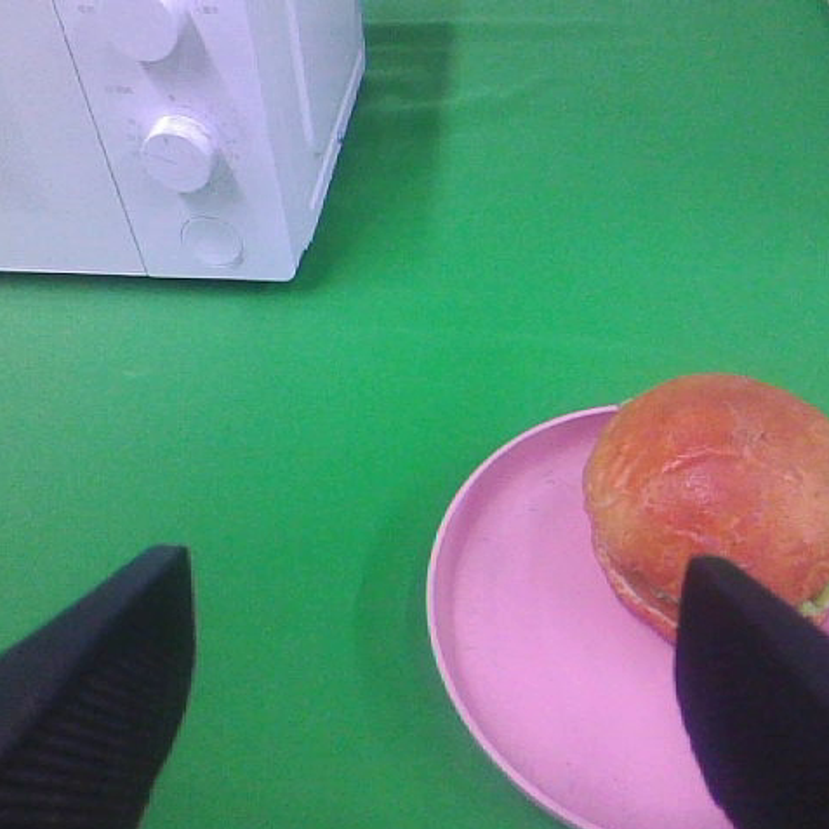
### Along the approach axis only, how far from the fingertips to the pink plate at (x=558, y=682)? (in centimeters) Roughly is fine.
19

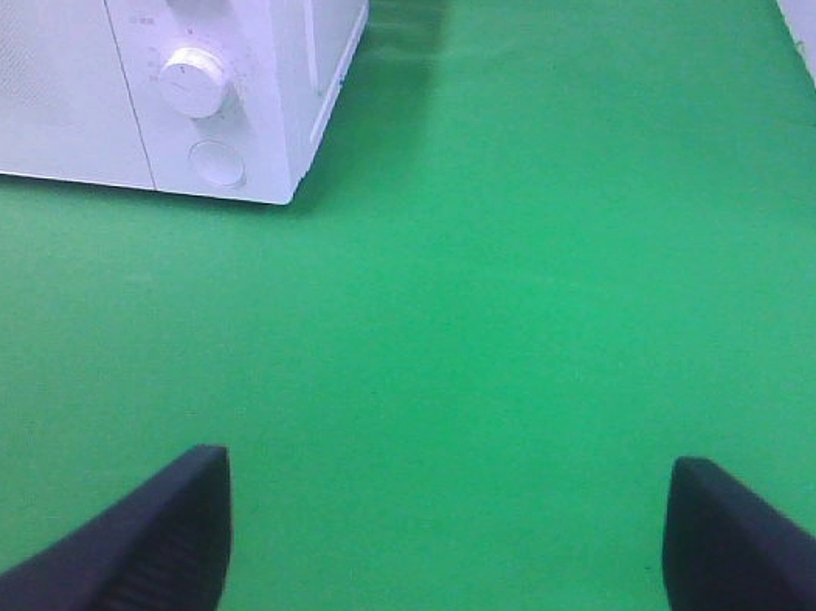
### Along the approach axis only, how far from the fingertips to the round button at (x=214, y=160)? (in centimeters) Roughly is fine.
41

